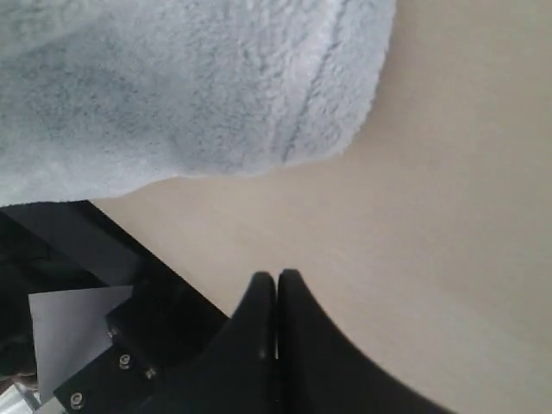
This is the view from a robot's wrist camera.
<question>how far away is pixel (347, 385) from the camera in this shot
(in cm) Round it.</question>
<answer>Close to 7 cm.</answer>
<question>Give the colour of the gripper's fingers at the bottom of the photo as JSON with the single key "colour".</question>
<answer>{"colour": "black"}</answer>
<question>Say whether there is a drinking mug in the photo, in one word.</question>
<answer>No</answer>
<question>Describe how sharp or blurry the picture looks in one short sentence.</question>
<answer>The picture is somewhat soft and lacks fine detail.</answer>
<question>What is the distance between the camera and pixel (469, 73)? (in cm) Round it.</question>
<answer>11 cm from the camera.</answer>
<question>Does pixel (85, 297) appear deeper in the image than pixel (120, 118)? (yes/no)</question>
<answer>Yes</answer>
<question>What's the z-distance of the towel located at (197, 86) from the camera? (in cm) Round it.</question>
<answer>It's about 13 cm away.</answer>
